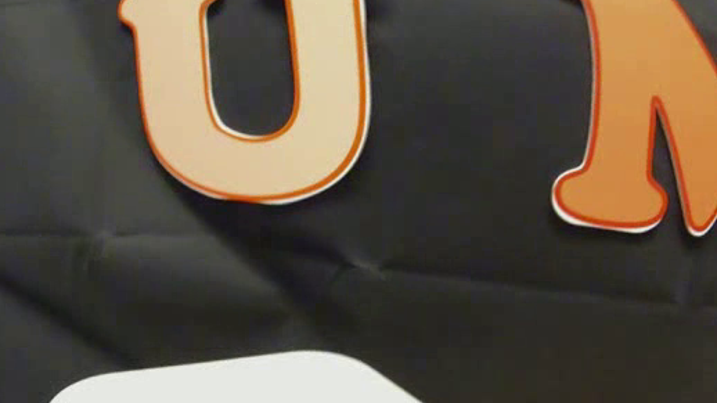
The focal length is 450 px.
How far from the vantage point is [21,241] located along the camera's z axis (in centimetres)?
46.8

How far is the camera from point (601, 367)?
15.46 inches

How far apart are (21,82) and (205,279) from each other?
39.7cm

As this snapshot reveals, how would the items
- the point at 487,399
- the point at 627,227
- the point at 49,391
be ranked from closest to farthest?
1. the point at 627,227
2. the point at 487,399
3. the point at 49,391

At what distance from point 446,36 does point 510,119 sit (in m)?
0.097

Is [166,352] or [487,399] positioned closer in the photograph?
[487,399]

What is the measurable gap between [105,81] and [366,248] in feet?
1.230

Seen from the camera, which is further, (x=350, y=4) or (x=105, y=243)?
(x=105, y=243)

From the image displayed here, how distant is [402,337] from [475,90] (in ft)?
0.907

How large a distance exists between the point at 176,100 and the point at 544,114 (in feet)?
1.177

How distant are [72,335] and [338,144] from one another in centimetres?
48.9

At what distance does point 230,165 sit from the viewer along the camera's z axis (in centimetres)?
43.0

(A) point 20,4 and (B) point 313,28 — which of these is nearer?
(B) point 313,28

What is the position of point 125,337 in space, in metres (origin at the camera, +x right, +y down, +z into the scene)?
(-0.310, 0.202, 0.506)

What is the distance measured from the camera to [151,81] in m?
0.432

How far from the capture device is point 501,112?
37.3cm

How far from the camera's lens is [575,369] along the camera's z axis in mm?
400

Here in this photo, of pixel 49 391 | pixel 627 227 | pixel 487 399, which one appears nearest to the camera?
pixel 627 227

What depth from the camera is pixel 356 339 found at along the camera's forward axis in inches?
17.37

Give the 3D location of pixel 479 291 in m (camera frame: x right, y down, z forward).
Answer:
(0.118, 0.091, 0.405)

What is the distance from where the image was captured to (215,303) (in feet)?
1.550

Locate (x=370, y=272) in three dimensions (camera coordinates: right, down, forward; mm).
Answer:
(12, 76, 422)

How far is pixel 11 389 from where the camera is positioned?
1.595ft
